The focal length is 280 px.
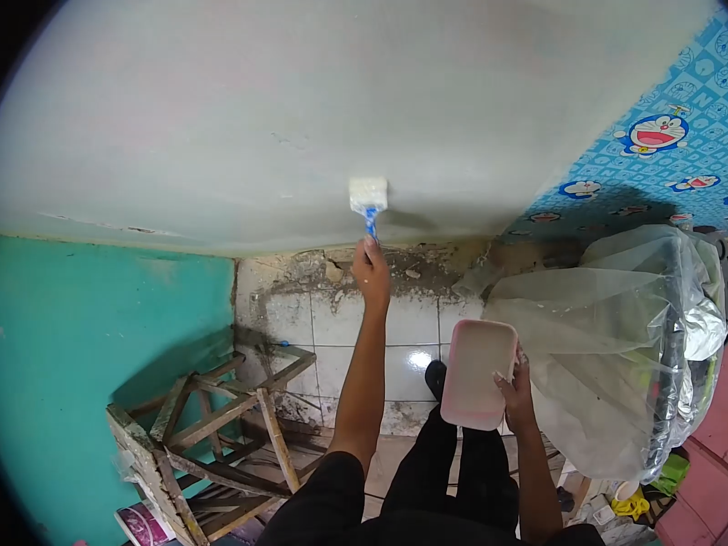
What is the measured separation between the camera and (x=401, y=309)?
125.4 centimetres

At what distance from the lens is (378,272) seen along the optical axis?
0.497 metres

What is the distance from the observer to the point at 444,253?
119.5 cm

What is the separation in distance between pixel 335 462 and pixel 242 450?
137.2cm

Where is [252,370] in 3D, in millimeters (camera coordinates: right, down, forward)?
(-676, 567, 1499)

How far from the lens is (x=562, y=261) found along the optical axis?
958mm

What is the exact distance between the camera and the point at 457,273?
3.841ft

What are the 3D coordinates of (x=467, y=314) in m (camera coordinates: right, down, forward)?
(0.450, 0.181, 1.158)

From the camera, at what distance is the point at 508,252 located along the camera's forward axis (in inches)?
43.17

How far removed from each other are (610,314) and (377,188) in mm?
425

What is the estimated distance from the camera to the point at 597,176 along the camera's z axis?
325 mm

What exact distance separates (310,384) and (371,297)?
1.048 metres

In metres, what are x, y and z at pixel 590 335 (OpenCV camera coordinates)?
(0.360, 0.098, 0.331)

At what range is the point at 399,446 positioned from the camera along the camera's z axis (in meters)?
1.201

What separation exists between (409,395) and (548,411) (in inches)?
28.11

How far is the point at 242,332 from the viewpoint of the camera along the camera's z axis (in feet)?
4.908

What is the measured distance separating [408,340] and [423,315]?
0.134 meters

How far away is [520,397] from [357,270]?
1.185 feet
